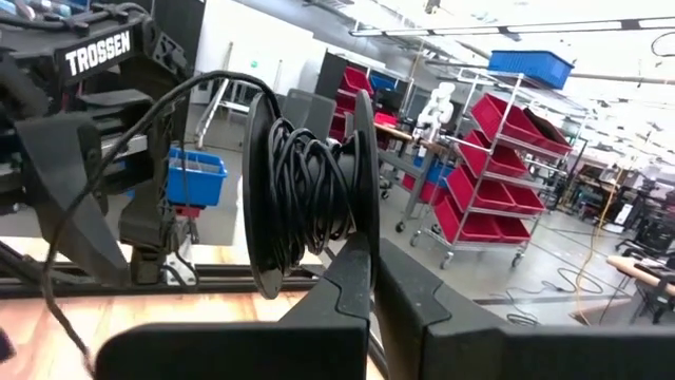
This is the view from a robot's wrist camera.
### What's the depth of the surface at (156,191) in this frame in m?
Around 0.53 m

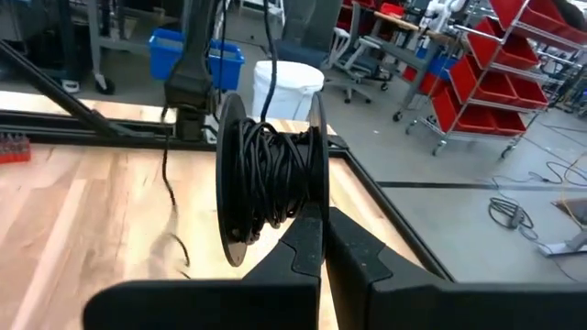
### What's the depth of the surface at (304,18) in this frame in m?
Around 2.76 m

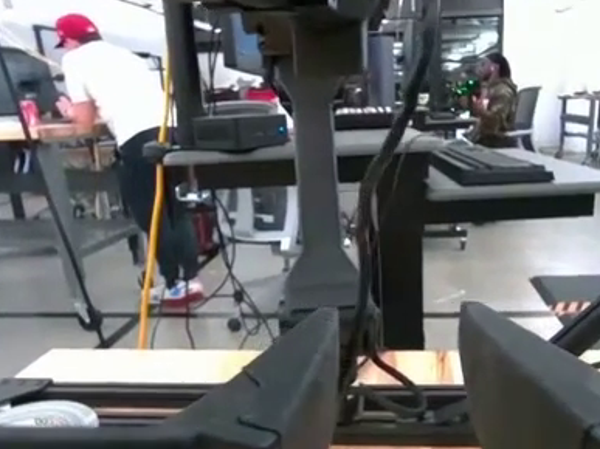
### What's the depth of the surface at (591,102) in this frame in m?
Around 4.67 m

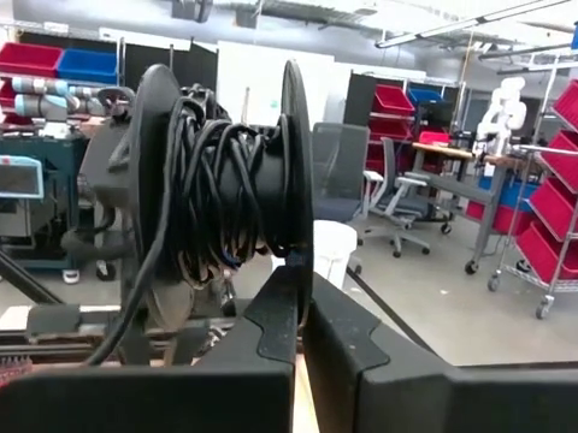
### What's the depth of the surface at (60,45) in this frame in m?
Around 3.63 m

